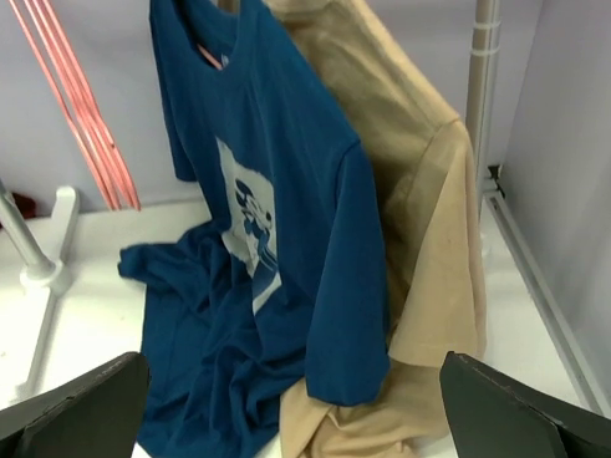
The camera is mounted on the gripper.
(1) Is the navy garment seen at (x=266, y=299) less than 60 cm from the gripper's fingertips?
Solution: yes
